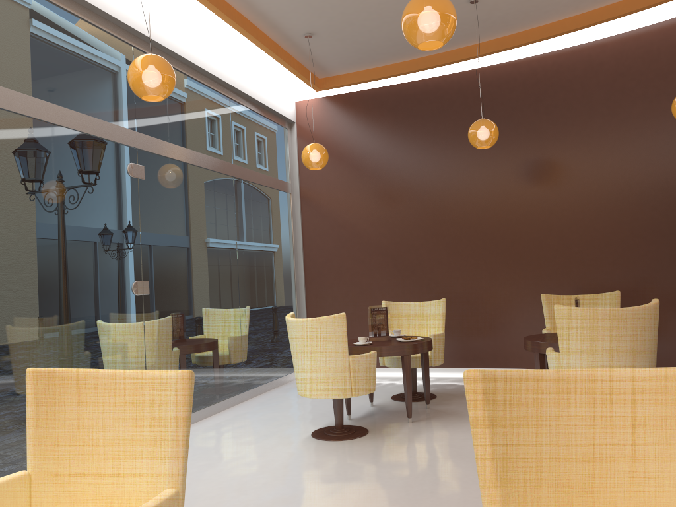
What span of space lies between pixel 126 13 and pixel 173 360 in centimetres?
301

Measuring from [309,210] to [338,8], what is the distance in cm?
290

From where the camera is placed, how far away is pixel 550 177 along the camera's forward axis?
683cm

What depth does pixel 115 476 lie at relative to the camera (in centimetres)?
205

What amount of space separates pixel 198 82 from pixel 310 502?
14.3 feet

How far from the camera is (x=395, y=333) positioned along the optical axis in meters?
5.76

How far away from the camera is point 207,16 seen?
565 centimetres

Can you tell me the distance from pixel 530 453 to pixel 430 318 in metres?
4.90

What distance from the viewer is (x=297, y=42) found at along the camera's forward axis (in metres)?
6.67

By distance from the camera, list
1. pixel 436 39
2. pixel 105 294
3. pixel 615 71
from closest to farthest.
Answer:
pixel 436 39, pixel 105 294, pixel 615 71

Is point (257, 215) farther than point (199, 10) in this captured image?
Yes

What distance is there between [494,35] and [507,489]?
20.7 feet

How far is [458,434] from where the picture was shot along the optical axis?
4.62 metres

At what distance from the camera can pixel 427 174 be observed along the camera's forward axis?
24.6ft

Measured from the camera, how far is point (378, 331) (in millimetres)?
5524

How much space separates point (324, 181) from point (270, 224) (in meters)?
1.09

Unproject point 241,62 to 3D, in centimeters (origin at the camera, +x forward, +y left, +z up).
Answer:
(675, 112, 220)

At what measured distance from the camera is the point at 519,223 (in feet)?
23.0

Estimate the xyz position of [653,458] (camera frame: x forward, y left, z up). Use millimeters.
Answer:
(1502, -810, -526)

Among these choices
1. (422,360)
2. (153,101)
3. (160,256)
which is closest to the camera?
(153,101)

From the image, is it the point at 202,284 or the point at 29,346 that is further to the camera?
the point at 202,284

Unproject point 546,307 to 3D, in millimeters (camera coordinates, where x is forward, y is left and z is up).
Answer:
(5909, -2109, -543)

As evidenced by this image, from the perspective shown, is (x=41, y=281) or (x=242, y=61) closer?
(x=41, y=281)
